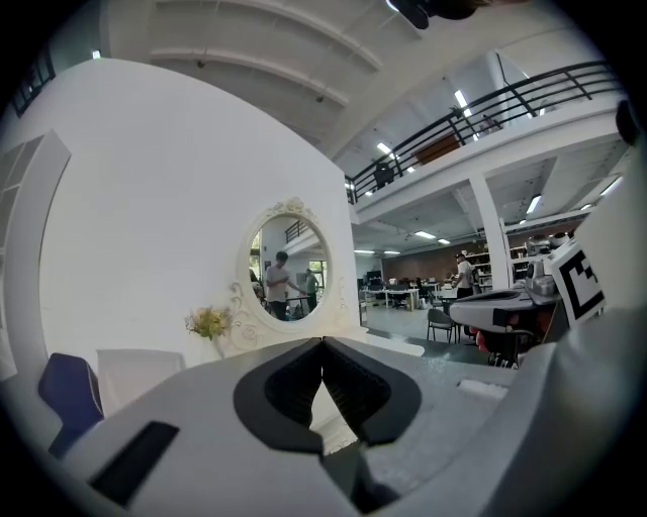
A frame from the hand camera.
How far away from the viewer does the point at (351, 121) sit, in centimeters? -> Approximately 361.0 cm
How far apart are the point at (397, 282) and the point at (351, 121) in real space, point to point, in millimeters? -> Approximately 6002 mm
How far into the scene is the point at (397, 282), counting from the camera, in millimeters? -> Approximately 5868 mm
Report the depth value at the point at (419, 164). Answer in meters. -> Approximately 2.550 m
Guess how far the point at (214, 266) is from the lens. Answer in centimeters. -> Approximately 57.5 cm
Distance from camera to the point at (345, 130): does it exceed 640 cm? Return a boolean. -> False
